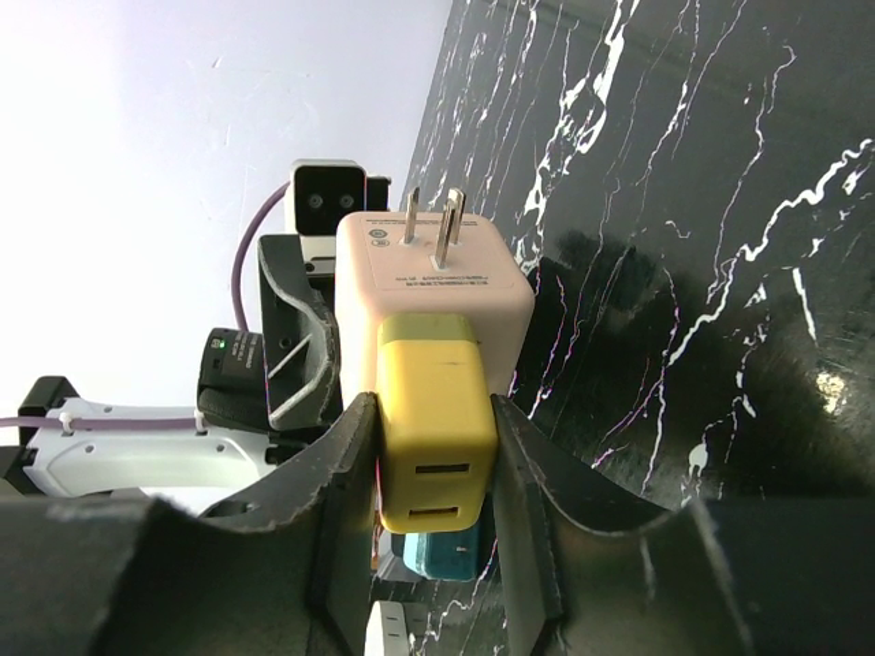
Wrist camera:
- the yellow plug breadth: 2.5 centimetres
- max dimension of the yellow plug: 5.6 centimetres
